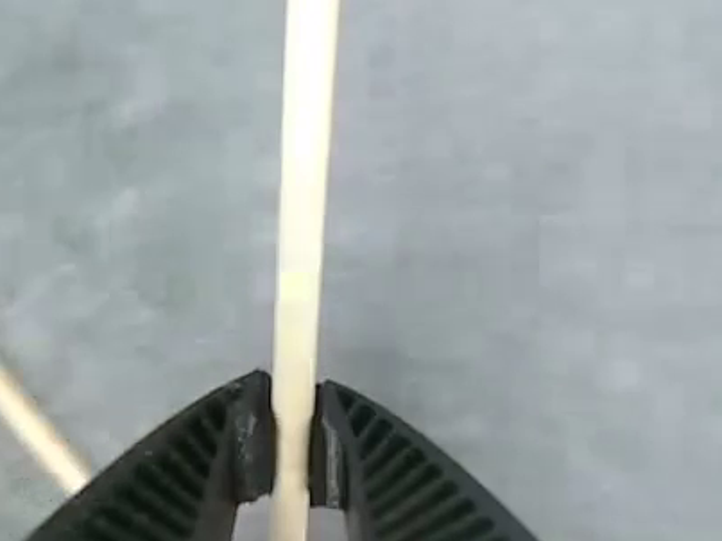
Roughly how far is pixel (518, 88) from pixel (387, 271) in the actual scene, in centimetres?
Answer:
8.5 cm
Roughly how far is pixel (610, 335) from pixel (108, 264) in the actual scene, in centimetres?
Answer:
19.4 cm
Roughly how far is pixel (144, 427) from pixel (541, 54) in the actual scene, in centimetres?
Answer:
19.1 cm
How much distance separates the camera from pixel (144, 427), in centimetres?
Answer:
24.0 cm
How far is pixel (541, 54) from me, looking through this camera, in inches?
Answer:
11.7 in
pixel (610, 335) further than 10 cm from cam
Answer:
Yes
